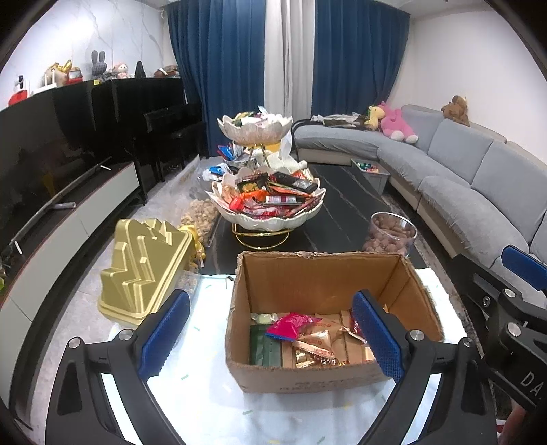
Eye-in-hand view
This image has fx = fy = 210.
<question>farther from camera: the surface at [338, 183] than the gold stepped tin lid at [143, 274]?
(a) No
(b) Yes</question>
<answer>(b) Yes</answer>
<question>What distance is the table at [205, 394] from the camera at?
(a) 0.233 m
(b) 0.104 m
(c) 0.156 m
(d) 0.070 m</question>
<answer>(a) 0.233 m</answer>
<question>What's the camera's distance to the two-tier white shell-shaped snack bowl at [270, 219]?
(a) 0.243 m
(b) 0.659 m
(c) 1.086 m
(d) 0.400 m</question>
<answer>(d) 0.400 m</answer>
